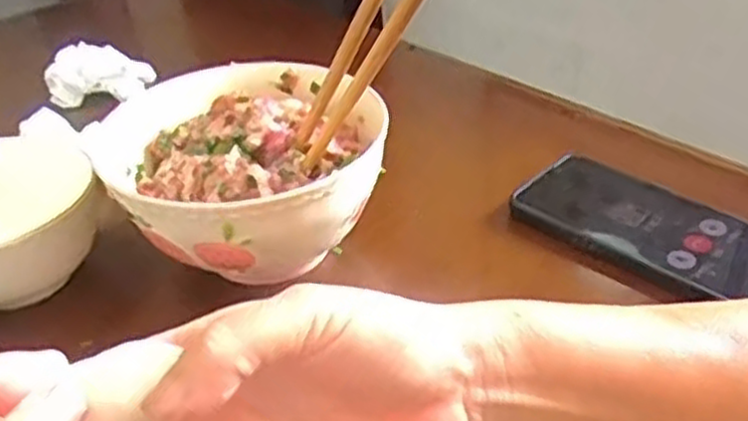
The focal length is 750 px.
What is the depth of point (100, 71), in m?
0.58
